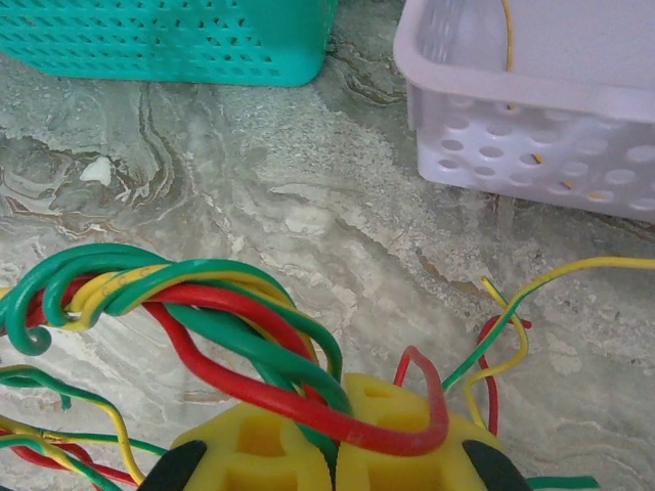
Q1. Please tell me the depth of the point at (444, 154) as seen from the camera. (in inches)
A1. 6.4 in

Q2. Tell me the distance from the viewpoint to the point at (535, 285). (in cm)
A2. 16.9 cm

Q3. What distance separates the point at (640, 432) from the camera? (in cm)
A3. 14.5 cm

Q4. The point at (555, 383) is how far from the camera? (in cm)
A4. 15.5 cm

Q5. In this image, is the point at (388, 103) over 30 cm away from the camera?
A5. no

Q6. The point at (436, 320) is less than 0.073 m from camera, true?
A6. no

